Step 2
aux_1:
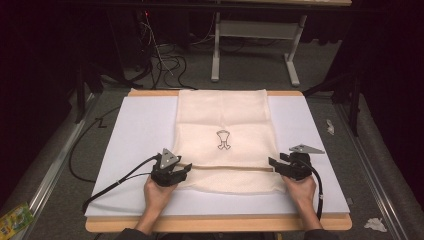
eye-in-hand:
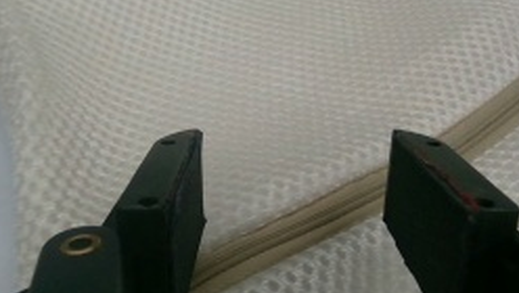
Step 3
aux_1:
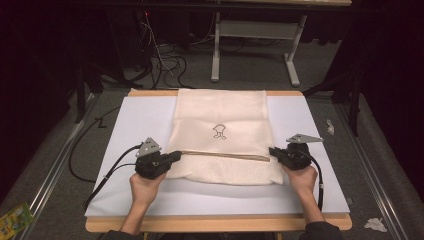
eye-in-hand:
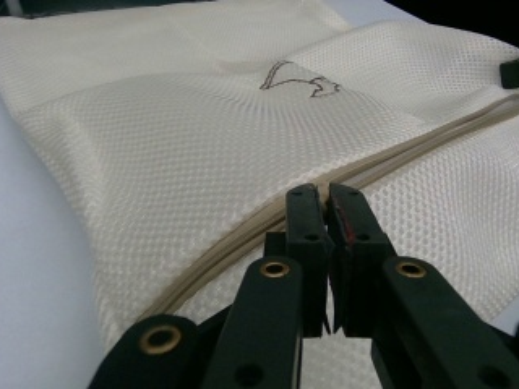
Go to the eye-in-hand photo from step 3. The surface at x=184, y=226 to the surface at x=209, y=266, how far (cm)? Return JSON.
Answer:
{"result_cm": 2.5}
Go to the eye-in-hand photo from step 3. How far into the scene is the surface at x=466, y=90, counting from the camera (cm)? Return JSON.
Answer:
{"result_cm": 29.1}
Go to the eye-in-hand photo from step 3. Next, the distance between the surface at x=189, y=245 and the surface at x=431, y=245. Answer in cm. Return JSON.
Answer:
{"result_cm": 10.5}
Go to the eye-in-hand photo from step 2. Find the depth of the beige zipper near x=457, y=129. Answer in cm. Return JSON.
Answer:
{"result_cm": 14.0}
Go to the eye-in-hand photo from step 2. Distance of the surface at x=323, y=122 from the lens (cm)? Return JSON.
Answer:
{"result_cm": 14.2}
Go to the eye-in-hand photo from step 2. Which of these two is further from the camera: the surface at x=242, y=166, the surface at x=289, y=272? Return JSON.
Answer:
{"result": "surface at x=242, y=166"}
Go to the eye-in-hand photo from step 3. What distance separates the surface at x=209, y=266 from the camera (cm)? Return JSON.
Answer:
{"result_cm": 12.9}
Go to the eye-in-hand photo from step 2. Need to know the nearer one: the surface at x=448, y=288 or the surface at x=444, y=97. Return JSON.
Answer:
{"result": "surface at x=448, y=288"}
